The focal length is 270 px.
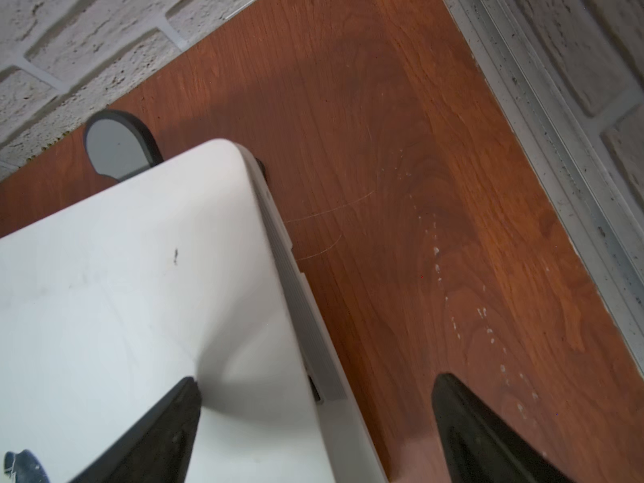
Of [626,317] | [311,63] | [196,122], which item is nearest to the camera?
[626,317]

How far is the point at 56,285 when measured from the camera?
0.12 meters

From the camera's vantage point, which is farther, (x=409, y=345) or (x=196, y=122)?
(x=196, y=122)

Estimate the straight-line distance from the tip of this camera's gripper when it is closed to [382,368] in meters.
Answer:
0.11

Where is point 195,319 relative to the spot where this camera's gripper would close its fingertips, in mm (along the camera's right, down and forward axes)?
(-45, -23, 0)

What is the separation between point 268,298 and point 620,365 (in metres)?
0.20

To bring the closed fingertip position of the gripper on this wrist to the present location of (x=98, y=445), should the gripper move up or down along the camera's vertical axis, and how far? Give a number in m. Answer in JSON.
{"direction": "down", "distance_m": 0.027}

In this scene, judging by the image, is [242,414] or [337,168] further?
[337,168]

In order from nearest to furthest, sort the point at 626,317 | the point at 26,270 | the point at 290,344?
the point at 290,344 → the point at 26,270 → the point at 626,317

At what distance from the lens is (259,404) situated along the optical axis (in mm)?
89

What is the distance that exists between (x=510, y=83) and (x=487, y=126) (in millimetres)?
41

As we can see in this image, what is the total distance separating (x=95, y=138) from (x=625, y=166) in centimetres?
29.1

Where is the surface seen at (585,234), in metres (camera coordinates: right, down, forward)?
(0.171, -0.005, 0.177)

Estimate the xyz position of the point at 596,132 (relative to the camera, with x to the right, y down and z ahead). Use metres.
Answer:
(0.181, -0.067, 0.180)

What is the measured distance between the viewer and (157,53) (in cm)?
30.7

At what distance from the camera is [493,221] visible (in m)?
0.18

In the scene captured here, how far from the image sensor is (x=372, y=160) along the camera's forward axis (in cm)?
21.2

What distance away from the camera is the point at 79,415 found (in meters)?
0.11

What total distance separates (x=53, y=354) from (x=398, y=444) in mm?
196

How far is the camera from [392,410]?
0.19 metres

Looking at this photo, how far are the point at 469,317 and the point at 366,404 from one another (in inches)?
3.51

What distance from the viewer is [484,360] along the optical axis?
17.4cm

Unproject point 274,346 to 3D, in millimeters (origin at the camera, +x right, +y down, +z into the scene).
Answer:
(-16, 32, 89)

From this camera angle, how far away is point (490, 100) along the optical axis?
19.3cm

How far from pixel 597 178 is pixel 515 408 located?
14.9cm

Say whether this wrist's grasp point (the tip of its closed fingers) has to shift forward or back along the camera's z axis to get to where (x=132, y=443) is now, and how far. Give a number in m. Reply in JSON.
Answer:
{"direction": "back", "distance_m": 0.031}
